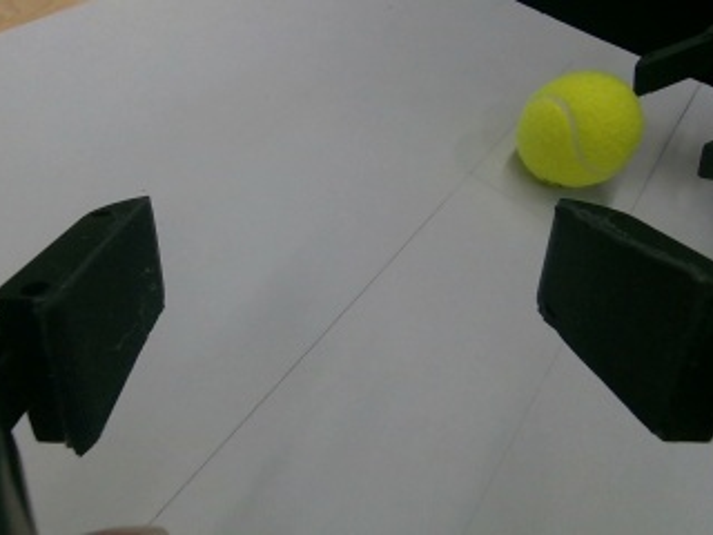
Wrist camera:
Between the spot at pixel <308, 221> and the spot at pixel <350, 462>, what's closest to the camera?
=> the spot at pixel <350, 462>
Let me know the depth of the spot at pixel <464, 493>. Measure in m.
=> 0.195 m
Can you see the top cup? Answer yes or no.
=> no
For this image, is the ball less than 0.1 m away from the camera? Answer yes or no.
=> no
